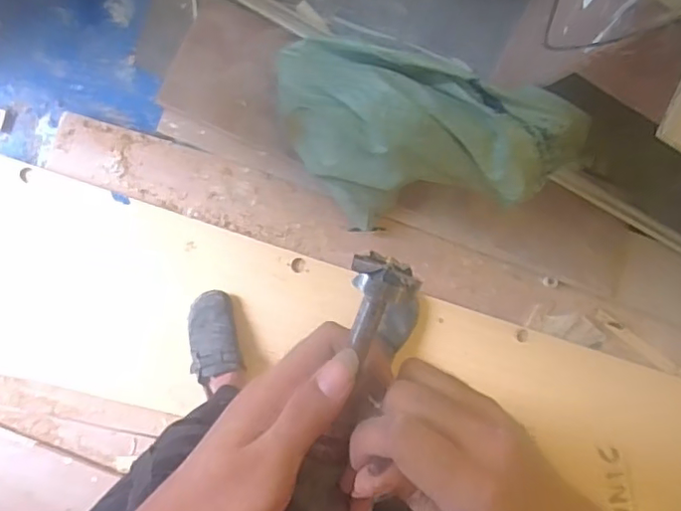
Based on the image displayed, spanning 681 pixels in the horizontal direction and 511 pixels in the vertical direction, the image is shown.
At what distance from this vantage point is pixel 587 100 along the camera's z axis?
153.1cm

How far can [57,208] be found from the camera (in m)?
1.31

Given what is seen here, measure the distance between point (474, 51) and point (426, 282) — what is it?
0.62 meters

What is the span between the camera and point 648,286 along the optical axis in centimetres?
154.1

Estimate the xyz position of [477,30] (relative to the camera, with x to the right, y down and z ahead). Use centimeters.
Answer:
(34.9, -57.2, 147.9)

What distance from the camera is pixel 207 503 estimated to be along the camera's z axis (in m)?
0.28

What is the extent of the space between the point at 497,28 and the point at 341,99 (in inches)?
21.27

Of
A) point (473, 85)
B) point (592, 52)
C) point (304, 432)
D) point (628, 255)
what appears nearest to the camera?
point (304, 432)

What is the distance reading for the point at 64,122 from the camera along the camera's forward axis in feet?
4.25

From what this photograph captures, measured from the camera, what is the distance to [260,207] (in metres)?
1.41

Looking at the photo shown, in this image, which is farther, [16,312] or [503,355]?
[503,355]

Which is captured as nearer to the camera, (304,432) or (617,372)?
(304,432)

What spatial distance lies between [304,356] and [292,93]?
103.8cm

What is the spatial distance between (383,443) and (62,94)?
1331 millimetres

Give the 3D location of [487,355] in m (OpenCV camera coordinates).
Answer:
(0.391, 0.265, 1.544)

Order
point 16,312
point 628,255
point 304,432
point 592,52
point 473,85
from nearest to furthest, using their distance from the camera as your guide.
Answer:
point 304,432
point 592,52
point 473,85
point 16,312
point 628,255

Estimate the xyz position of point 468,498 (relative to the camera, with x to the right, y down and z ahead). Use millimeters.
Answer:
(57, 108, 259)

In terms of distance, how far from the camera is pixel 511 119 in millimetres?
1129

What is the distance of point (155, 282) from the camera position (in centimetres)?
136.2

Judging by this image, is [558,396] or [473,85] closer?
[473,85]

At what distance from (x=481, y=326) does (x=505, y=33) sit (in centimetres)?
74.8

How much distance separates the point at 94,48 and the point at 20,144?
276mm

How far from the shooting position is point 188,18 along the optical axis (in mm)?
1379
